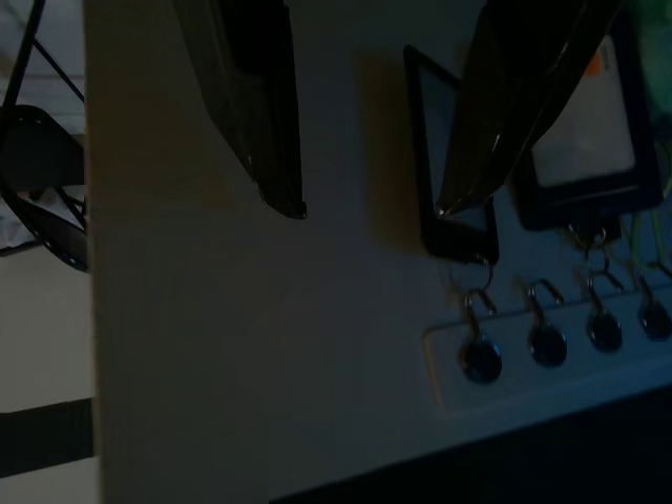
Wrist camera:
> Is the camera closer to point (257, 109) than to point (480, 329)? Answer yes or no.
yes
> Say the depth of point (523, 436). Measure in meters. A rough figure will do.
0.20 m
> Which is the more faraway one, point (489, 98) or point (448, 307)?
point (448, 307)
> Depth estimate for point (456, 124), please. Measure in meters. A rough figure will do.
0.09 m
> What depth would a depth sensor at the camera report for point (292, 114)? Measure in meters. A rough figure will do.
0.08 m
